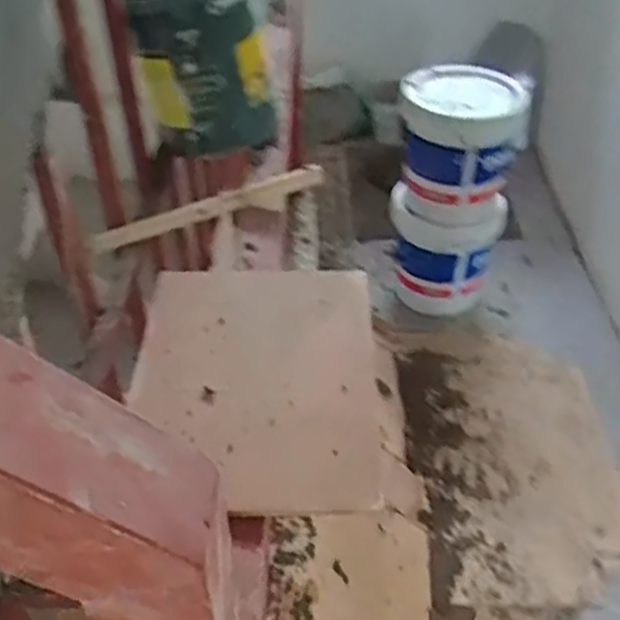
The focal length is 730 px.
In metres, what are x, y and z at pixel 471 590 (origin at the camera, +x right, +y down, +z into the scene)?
(0.340, 0.591, 1.483)

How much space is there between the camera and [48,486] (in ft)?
0.731

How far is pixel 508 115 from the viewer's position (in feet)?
5.713

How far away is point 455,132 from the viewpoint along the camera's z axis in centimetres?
183.2

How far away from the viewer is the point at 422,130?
6.164 ft

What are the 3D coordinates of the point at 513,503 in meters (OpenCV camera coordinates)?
(0.465, 0.441, 1.618)

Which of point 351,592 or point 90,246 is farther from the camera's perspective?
point 351,592

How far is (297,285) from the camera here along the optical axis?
72.2 cm

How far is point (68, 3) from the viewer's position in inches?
27.90

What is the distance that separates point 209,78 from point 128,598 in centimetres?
72.1

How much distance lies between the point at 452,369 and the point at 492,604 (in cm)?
69.4

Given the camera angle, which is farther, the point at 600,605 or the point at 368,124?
the point at 368,124

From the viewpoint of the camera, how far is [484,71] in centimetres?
175.1

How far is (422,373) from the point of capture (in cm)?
195.4

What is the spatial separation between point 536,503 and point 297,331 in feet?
3.857

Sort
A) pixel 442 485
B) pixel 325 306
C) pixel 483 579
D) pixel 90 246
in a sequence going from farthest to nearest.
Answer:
1. pixel 442 485
2. pixel 483 579
3. pixel 90 246
4. pixel 325 306

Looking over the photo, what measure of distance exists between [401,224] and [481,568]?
893 mm

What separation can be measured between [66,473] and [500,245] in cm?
198.3

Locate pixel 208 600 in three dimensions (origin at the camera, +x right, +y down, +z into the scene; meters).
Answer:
(-0.037, 0.107, 0.262)

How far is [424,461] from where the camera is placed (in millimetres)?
1746

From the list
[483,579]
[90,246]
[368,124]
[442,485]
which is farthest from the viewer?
[368,124]

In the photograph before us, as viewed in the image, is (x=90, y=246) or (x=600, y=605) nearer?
(x=90, y=246)

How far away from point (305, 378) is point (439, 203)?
130.7cm
